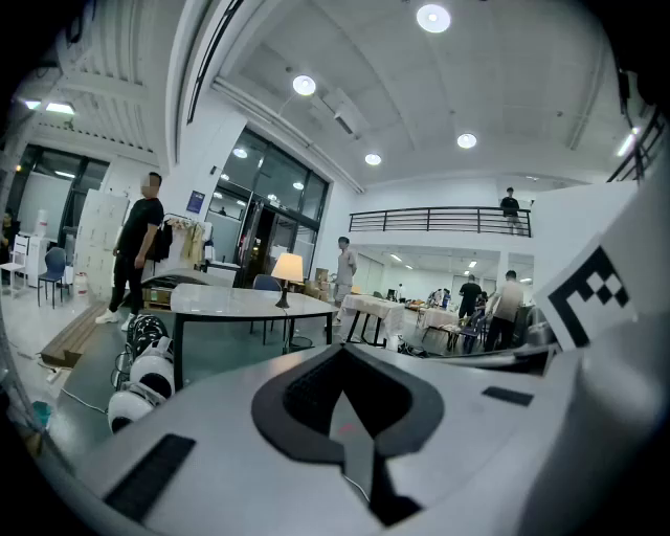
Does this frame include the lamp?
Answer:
Yes
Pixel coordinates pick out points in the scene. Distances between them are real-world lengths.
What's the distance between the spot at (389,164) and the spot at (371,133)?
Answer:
1.37 meters
